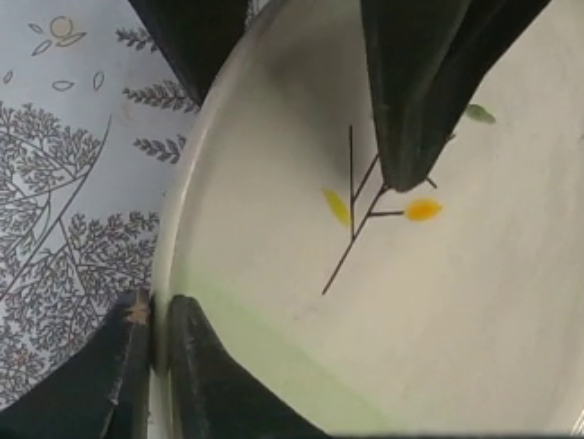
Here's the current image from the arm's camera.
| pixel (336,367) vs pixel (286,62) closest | Pixel (286,62) |
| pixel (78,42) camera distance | 23.1 centimetres |
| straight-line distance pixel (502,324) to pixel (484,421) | 2.9 centimetres |
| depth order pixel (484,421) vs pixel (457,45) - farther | Pixel (484,421) |
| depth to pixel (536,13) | 14.2 centimetres |
